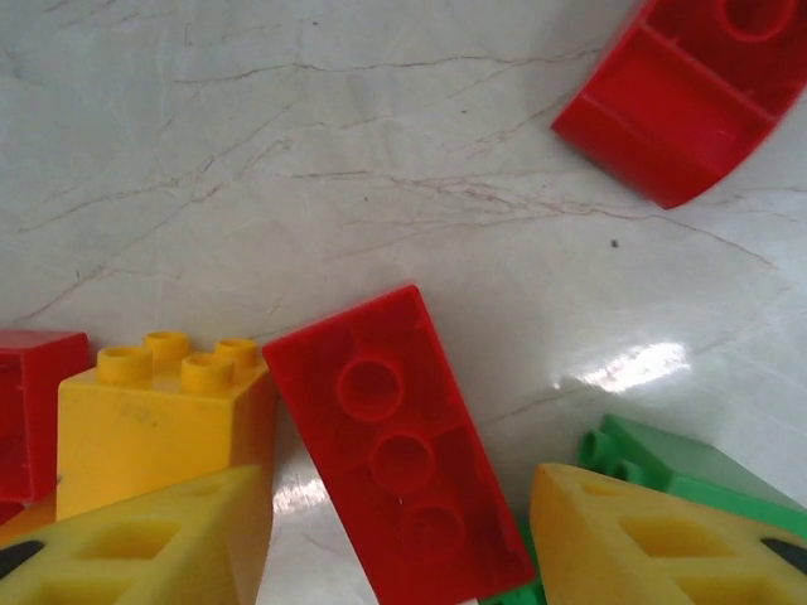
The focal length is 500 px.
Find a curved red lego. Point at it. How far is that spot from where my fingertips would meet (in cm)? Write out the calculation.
Where the fingertips would meet: pixel (400, 491), depth ≈ 9.3 cm
Curved red lego: pixel (687, 95), depth ≈ 8.9 cm
Forward = object depth - fingertip depth = 8.9 - 9.3 = -0.4 cm
Right of the fingertips ≈ 5.2 cm
Down from the fingertips ≈ -7.3 cm
Straight-line distance = sqrt(forward^2 + right^2 + down^2) = sqrt((-0.4)^2 + 5.2^2 + (-7.3)^2) = 9.0 cm
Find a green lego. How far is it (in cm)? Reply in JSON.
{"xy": [681, 468], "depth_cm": 9.2}
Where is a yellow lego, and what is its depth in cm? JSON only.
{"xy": [164, 416], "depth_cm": 8.8}
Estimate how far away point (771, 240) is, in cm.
11.1
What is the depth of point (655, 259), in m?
0.112
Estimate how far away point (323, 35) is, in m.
0.108
